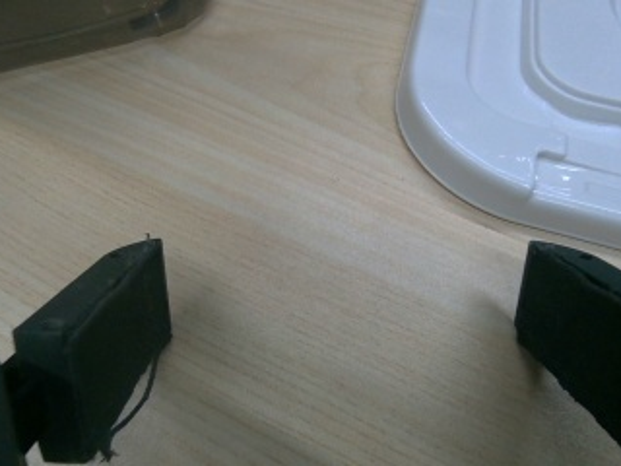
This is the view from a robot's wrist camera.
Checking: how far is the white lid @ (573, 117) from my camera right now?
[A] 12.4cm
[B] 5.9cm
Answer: [A]
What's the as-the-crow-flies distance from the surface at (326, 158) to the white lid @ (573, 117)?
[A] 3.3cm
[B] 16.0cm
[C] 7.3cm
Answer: [C]
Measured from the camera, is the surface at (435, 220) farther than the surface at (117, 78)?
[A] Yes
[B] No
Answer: [B]
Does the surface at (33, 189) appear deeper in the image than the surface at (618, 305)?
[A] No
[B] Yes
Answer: [B]
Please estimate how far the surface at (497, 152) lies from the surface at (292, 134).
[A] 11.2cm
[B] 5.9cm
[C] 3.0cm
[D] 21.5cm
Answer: [B]
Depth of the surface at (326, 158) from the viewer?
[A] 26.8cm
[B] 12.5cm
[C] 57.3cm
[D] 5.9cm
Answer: [B]
